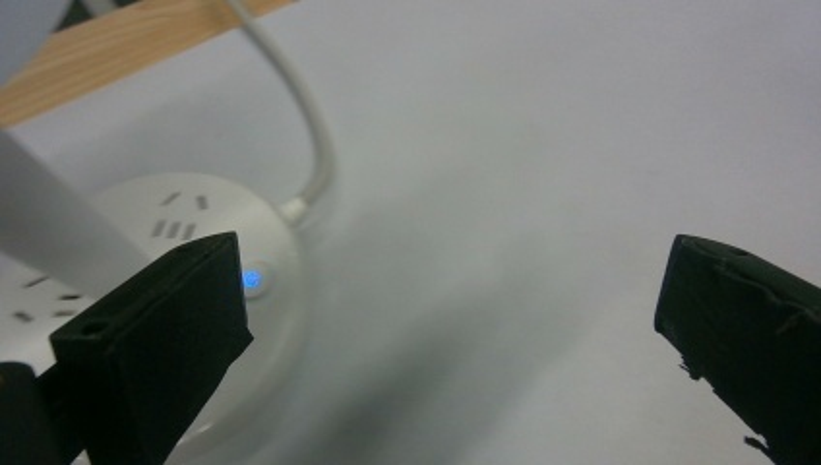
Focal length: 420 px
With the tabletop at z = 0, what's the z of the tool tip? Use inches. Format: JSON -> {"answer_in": 3.2}
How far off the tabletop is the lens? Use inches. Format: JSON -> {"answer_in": 7.3}
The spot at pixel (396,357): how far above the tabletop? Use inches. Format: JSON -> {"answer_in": 0.0}
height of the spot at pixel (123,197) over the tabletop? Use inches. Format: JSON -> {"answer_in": 1.2}
